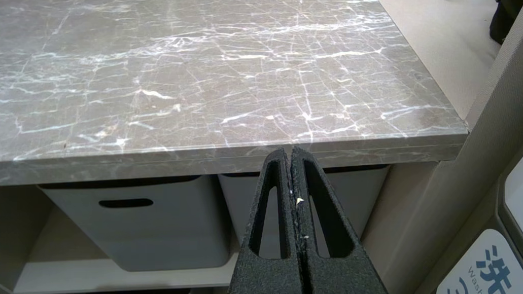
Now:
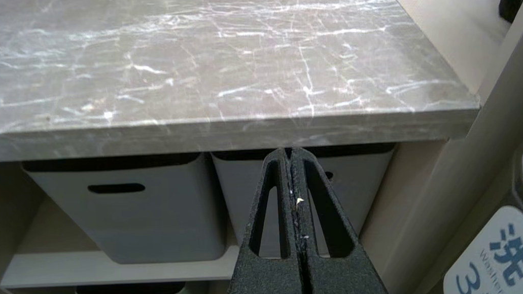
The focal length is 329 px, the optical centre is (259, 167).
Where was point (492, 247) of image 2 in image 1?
[478, 265]
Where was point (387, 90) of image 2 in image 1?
[382, 116]
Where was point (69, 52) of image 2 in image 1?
[81, 77]
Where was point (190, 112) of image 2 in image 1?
[197, 139]
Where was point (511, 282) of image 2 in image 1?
out of view
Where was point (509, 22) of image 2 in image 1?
[499, 43]
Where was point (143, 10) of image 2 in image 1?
[149, 31]
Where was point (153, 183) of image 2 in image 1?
[161, 198]
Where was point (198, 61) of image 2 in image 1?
[203, 85]
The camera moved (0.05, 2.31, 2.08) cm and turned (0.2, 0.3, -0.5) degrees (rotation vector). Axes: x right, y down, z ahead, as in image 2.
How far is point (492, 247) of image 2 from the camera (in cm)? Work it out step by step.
In image 1: (478, 265)
Lens distortion: small
Corrected for the turn = (478, 265) rotated by (-0.2, -0.3, 0.5) degrees = (475, 268)
Disparity in y = 268 - 247 = 21 px
Pixels from centre = 268 - 167 = 101 px
Depth = (focal length * move down - pixels from centre * move ahead) / disparity = (329 * 2.31 - 101 * 2.08) / 21 = (759.99 - 210.08) / 21 = 549.91 / 21 = 26.2 cm
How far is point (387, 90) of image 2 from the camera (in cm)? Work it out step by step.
In image 1: (382, 116)
Lens distortion: small
Corrected for the turn = (382, 116) rotated by (-0.2, -0.3, 0.5) degrees = (380, 118)
Disparity in y = 118 - 90 = 28 px
Pixels from centre = 118 - 167 = -49 px
Depth = (focal length * move down - pixels from centre * move ahead) / disparity = (329 * 2.31 - (-49) * 2.08) / 28 = (759.99 - (-101.92)) / 28 = 861.91 / 28 = 30.8 cm
